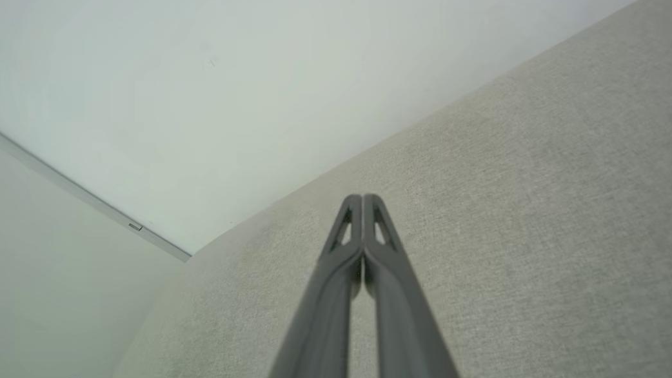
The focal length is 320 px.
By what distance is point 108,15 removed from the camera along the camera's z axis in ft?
2.049

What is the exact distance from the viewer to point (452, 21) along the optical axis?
1.692 ft

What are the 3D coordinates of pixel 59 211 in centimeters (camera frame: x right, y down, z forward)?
(-79.5, 6.6, 93.8)

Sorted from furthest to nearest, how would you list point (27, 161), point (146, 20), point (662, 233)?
point (27, 161) > point (146, 20) > point (662, 233)

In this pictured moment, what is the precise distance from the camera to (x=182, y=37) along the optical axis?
2.053ft

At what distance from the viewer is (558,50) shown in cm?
35.4

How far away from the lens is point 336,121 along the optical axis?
0.684 meters

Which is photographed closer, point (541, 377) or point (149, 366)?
point (541, 377)

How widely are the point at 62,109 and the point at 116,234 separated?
0.404 meters

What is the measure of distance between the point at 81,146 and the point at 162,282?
1.584 ft

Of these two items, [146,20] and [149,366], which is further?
[146,20]

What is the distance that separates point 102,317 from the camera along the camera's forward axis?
0.936 m

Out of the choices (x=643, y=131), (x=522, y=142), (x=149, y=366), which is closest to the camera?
(x=643, y=131)

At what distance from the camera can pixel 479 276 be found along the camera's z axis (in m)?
0.219

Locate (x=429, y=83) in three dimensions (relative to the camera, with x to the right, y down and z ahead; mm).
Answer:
(179, -204, 591)

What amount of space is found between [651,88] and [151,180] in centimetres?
104.1

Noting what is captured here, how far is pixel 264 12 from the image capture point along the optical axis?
22.20 inches

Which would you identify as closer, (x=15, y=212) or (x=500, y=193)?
(x=500, y=193)

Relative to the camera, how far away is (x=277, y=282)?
0.389 m

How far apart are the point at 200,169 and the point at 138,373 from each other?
1.634 ft

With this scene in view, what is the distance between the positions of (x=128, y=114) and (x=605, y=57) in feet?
2.976

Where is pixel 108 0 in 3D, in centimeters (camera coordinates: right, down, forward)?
(-43.4, -35.8, 60.6)

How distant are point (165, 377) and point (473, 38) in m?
0.698
